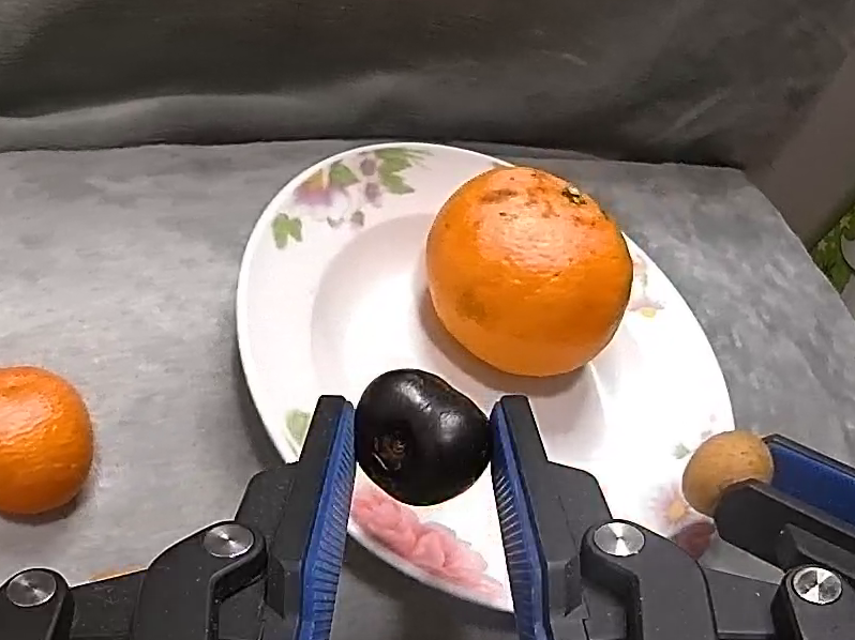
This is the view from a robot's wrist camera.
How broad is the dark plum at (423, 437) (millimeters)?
Roughly 27 millimeters.
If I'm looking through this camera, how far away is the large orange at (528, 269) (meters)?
Depth: 0.196 meters.
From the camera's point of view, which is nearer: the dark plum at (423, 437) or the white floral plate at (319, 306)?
The closer one is the dark plum.
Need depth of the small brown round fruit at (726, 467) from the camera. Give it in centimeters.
Its depth is about 15.8 centimeters.
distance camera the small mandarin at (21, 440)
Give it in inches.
Maybe 4.8 inches.
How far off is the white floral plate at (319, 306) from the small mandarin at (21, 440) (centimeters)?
Roughly 10.1 centimeters in a straight line.
